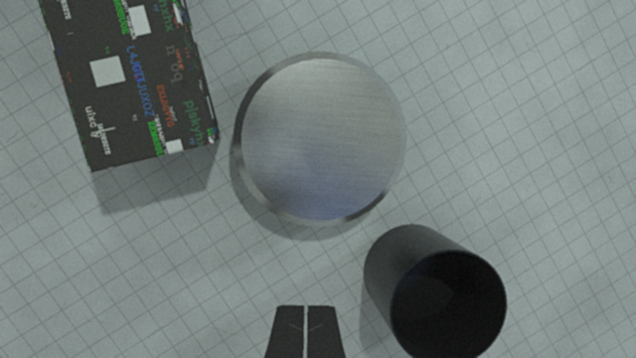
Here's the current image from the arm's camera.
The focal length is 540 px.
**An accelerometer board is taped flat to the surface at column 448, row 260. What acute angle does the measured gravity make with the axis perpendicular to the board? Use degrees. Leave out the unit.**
0

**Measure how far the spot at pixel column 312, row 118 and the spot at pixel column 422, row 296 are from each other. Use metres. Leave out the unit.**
0.122

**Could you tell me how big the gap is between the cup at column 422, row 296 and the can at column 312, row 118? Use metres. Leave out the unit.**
0.023

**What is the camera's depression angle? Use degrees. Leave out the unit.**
80

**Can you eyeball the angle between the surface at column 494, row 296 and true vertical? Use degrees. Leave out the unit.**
1

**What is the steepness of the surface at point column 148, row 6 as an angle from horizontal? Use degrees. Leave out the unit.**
0

